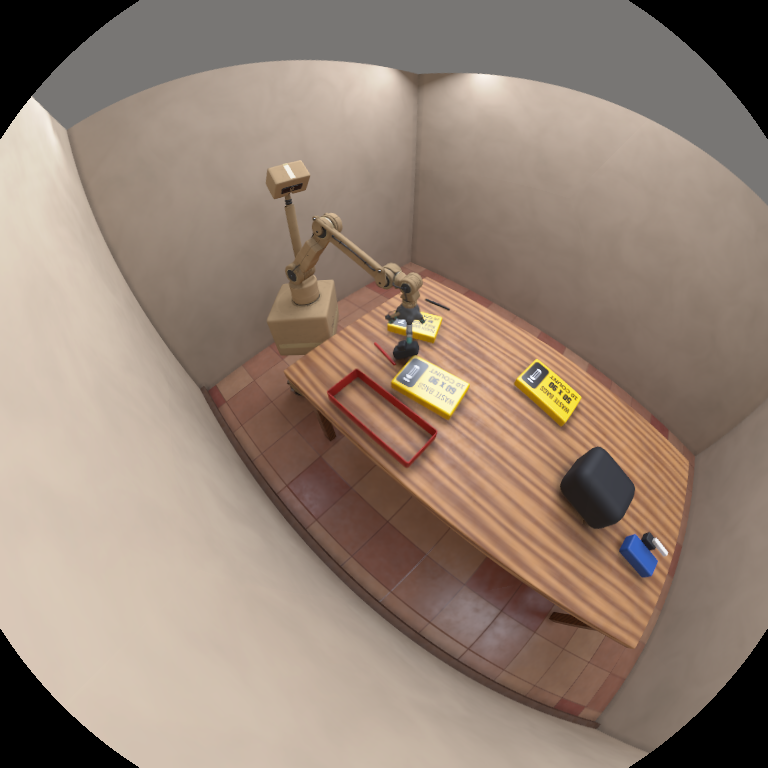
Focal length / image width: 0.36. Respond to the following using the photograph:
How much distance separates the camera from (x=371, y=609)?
1.138 metres

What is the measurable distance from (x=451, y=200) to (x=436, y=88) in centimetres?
126.6

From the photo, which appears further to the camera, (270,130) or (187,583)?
(270,130)

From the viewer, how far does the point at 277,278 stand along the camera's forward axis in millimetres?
2092

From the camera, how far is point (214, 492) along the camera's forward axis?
0.738 meters

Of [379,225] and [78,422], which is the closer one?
[78,422]

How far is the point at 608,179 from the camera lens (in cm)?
116.2

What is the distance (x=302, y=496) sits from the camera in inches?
64.78

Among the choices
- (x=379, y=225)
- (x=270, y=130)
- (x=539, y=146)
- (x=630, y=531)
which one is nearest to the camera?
(x=630, y=531)

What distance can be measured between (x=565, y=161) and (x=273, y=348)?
3080 millimetres

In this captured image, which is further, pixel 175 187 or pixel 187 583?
pixel 175 187

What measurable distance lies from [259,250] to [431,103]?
220.5cm

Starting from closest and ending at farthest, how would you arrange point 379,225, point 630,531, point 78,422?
point 78,422 → point 630,531 → point 379,225

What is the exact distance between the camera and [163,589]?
0.694 feet

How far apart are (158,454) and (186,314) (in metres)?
1.574

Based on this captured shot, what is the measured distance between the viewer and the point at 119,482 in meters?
0.288

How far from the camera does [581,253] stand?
176.1 cm

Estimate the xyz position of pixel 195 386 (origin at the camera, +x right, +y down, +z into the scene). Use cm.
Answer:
(-156.0, 2.1, 190.1)

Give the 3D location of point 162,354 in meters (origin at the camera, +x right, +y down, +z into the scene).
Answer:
(-1.360, -0.181, 1.295)

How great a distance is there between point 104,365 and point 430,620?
1.888 meters

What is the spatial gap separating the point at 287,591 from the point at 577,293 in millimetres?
2901

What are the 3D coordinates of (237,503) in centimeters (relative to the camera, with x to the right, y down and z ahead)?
(-56.3, 45.9, 88.2)

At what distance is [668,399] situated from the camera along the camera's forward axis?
1.687 metres
